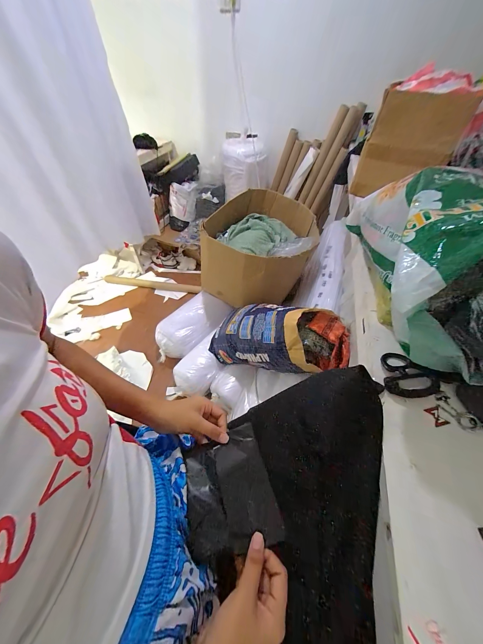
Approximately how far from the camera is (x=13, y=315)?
0.570 feet

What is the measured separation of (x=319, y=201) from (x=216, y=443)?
171.2cm

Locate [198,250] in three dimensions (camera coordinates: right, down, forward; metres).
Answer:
(-0.349, -0.585, 1.847)

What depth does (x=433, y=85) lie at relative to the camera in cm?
72.9

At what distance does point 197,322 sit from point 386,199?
109.5cm

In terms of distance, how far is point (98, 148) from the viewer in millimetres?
1308

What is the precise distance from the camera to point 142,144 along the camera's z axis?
1716 mm

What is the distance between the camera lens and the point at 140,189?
1.498 meters

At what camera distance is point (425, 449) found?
1.177ft

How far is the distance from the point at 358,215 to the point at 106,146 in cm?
146.6

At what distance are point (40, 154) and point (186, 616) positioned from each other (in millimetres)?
1854

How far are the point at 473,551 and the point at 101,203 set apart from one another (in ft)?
6.422

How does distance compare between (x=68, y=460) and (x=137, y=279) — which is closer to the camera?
(x=68, y=460)

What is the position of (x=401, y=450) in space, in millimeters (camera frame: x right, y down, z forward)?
(252, 202, 358)

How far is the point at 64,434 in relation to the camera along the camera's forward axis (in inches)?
6.57

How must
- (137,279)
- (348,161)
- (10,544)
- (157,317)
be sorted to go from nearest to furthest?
(10,544), (348,161), (157,317), (137,279)

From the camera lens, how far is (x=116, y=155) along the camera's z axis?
1.351 metres

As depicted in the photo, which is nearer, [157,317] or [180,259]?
[157,317]

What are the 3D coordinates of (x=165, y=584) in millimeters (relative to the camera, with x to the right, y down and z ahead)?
(-78, 268, 232)

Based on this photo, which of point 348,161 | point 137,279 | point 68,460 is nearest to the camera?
point 68,460

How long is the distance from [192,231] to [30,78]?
44.25 inches

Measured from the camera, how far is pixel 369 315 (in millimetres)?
554

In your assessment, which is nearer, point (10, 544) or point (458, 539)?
point (10, 544)
